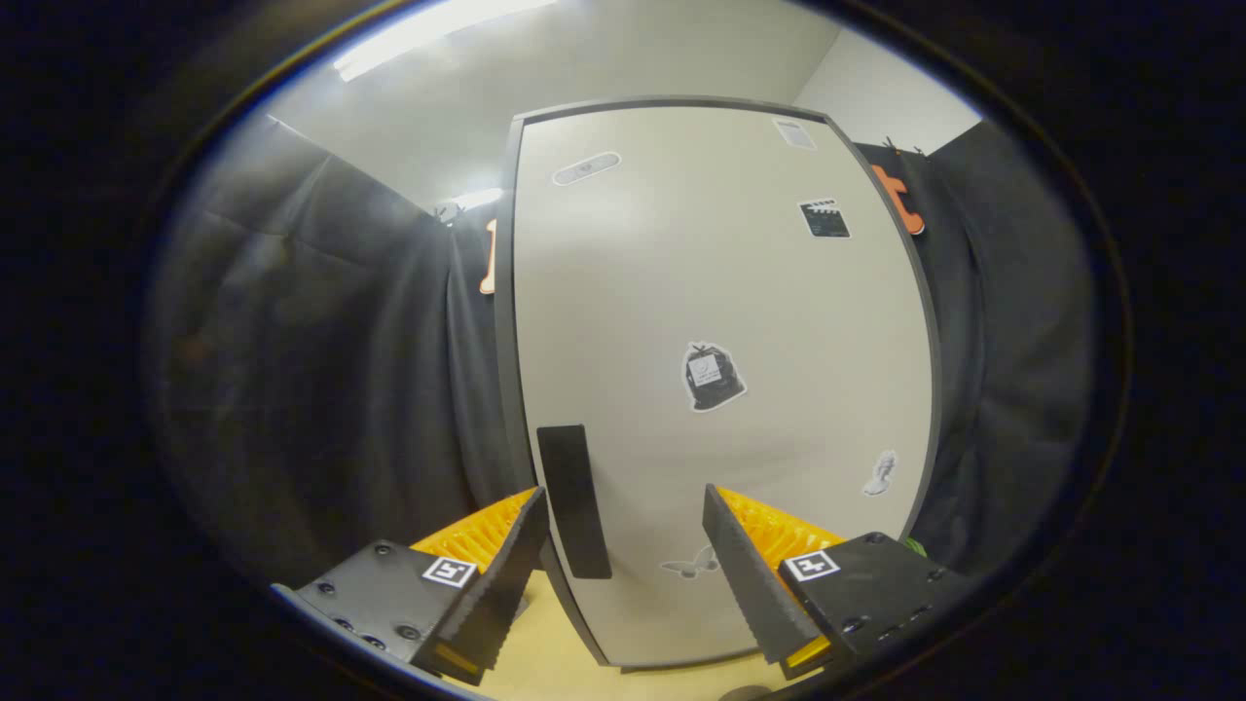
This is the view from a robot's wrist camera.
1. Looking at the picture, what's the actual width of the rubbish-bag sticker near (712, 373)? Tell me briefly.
It's about 3.6 cm across.
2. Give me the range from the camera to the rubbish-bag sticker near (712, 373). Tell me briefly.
Approximately 20.0 cm.
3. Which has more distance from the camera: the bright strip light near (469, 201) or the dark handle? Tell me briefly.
The bright strip light is further.
